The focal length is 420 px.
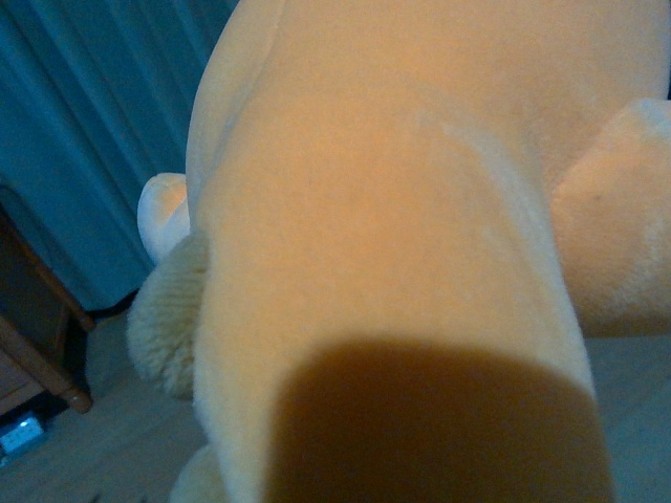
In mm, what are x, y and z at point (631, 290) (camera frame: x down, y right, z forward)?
(7, 60, 84)

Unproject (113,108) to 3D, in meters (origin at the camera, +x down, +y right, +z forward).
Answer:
(-0.350, -0.525, 0.979)

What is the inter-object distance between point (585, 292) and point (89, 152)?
3.705 feet

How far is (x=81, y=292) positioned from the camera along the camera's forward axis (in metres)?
1.097

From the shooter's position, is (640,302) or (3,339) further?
(3,339)

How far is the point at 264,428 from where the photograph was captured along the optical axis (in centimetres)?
5.5

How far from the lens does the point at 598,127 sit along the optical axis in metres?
0.084

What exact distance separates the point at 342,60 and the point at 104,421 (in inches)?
38.72

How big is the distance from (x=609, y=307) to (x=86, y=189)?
1151mm

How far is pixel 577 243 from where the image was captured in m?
0.085

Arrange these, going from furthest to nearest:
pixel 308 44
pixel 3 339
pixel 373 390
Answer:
pixel 3 339, pixel 308 44, pixel 373 390

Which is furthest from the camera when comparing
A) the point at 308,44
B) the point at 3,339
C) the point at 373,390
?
the point at 3,339

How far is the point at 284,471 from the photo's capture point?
5.3cm

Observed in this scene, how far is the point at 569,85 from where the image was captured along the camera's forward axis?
0.080 m

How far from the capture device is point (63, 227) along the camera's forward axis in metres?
1.014

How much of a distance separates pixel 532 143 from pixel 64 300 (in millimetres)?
1193

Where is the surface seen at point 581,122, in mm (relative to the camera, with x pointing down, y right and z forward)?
(-27, 49, 82)

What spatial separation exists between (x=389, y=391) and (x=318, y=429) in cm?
1.0

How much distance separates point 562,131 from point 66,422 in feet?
3.525

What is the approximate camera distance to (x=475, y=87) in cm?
7.3

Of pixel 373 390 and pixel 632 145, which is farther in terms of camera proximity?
pixel 632 145

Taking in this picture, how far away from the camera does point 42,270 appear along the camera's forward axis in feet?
3.268

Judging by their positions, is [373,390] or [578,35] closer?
[373,390]
